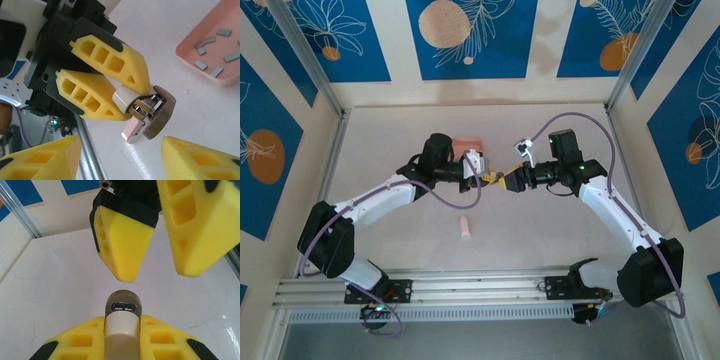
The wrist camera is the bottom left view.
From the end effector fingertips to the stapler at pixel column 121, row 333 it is 2 cm.
